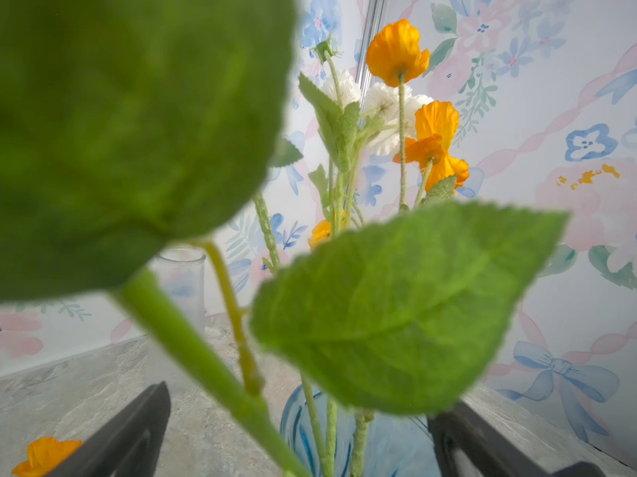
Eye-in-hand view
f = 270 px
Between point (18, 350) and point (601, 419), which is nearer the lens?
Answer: Point (18, 350).
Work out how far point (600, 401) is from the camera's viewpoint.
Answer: 52.4 centimetres.
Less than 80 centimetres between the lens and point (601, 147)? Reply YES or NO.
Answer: YES.
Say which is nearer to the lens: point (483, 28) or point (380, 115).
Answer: Point (380, 115).
